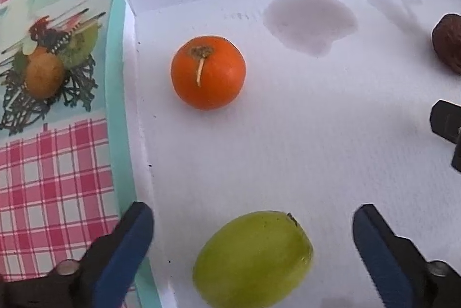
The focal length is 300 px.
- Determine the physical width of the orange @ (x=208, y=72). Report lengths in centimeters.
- It's about 3.6 centimeters across.
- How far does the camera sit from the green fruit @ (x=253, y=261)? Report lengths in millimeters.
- Close to 103 millimeters.
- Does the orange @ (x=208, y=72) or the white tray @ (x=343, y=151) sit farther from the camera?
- The white tray sits farther back.
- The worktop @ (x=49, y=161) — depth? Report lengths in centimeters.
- About 14.5 centimeters.
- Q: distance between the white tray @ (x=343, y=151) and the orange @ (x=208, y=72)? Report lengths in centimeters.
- Straight line: 8.0 centimeters.
